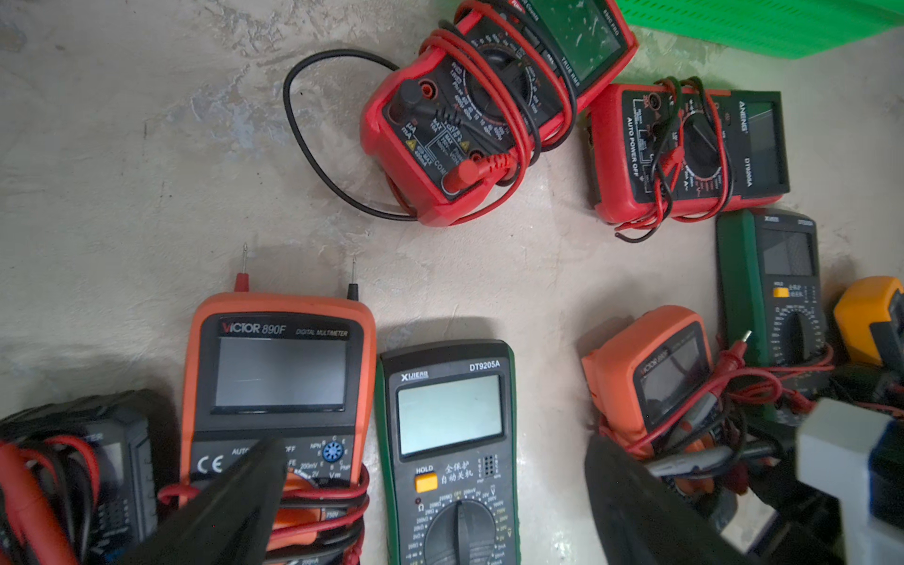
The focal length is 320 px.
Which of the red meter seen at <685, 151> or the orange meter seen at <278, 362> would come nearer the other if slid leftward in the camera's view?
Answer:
The red meter.
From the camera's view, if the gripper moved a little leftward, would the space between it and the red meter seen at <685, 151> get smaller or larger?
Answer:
Larger.
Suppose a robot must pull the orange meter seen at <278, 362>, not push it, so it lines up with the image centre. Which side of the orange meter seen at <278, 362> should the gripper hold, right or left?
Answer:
Right.
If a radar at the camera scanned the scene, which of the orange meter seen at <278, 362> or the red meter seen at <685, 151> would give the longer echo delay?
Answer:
The red meter.
